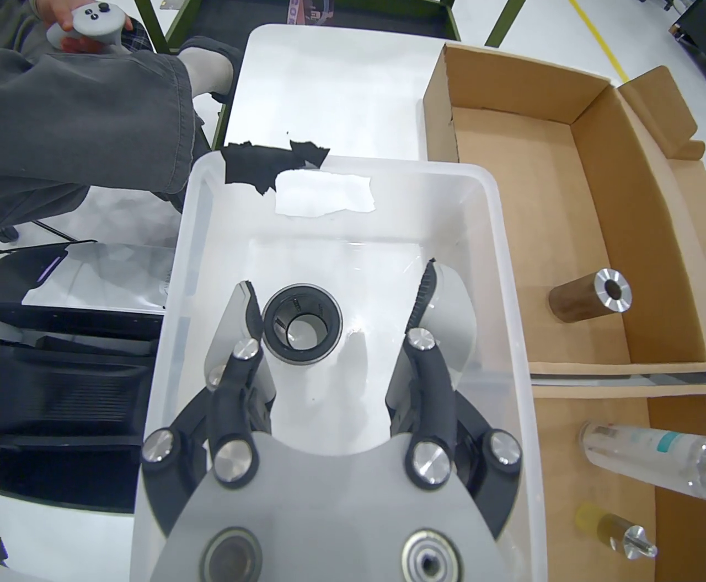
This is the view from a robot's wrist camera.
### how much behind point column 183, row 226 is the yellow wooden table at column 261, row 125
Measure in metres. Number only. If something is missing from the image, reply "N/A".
N/A

### hey which is further back, point column 326, row 266 or the controller
If something is missing from the image, reply "N/A".
controller

### Distance of point column 447, row 234 from the lens, in metres? Number only.
0.222

### Locate a cylinder and estimate the distance from the camera (metres). If something is missing from the image, reply "N/A".
column 590, row 295, 0.208 metres

